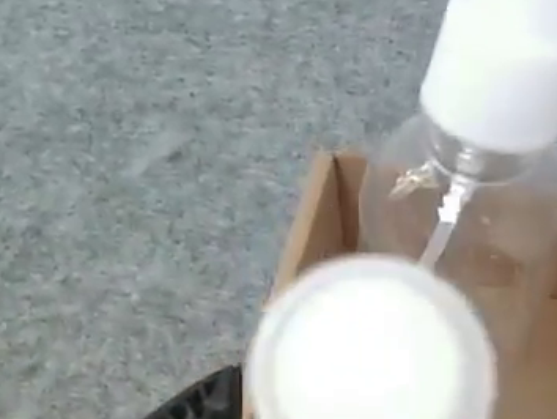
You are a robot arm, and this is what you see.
- estimated depth of pixel (422, 203): 12.6 centimetres
- pixel (165, 16) z-depth: 30.5 centimetres
- Distance (pixel (424, 203), pixel (497, 156)): 1.9 centimetres
- camera depth of pixel (375, 111): 26.5 centimetres
- pixel (205, 7) z-depth: 30.6 centimetres
- closest between pixel (335, 90) and pixel (424, 203): pixel (424, 203)
- Euclidean pixel (375, 111)–pixel (165, 16): 10.1 centimetres
